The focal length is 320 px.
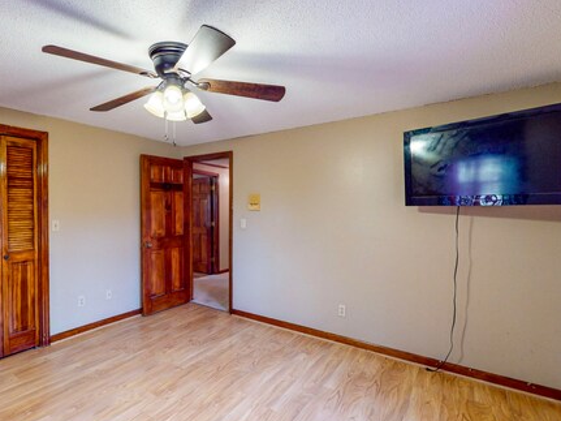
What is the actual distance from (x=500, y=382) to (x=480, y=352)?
223 mm

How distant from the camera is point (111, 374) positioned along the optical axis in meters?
2.39

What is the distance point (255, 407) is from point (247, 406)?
55 millimetres

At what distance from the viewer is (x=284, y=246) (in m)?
3.60

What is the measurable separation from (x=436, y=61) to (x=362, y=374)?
2.33 metres

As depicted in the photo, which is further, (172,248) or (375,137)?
(172,248)

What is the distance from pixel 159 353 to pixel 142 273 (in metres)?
1.21

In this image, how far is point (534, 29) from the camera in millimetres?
1736

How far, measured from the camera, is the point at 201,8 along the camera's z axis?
1372 millimetres

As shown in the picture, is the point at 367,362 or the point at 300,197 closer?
the point at 367,362

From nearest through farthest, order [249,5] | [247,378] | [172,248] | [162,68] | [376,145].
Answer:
[249,5], [162,68], [247,378], [376,145], [172,248]

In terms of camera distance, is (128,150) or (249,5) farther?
(128,150)

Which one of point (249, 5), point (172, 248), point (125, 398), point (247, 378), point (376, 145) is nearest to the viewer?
point (249, 5)

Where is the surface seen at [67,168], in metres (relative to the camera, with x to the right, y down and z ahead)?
(-2.20, -0.43, 2.98)

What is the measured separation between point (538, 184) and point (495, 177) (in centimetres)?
22

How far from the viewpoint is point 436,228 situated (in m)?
2.84

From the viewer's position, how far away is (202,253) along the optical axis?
20.9 feet

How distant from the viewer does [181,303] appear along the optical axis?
4204mm

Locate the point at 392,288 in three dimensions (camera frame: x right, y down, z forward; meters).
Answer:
(0.98, 0.71, 3.02)

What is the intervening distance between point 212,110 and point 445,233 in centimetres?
224

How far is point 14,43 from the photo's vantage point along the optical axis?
1.53 m

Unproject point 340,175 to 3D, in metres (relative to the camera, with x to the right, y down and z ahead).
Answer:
(0.57, -0.35, 3.25)

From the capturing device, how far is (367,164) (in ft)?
10.2
